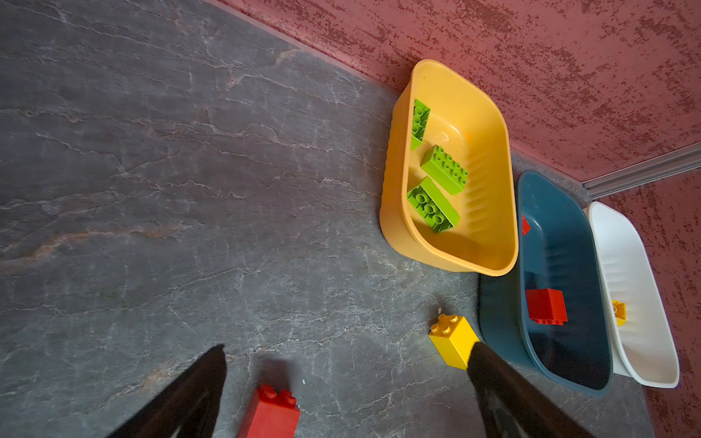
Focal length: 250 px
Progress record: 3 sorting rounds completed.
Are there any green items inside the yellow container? Yes, there are.
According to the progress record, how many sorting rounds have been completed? 3 sorting rounds.
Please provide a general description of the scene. Three containers, one yellow, one dark blue and one white, stand in a row on a grey veined surface beside a reddish wall. The yellow container holds green toy bricks, the blue one holds red pieces, and the white one holds a yellow piece. A red brick and a yellow brick lie on the surface near the dark gripper fingers at the bottom edge.
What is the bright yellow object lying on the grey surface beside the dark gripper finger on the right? It is a yellow toy building brick.
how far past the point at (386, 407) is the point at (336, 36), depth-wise 9.7 centimetres
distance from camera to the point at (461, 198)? 36.1 centimetres
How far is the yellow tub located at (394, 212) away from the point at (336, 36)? 24.8 centimetres
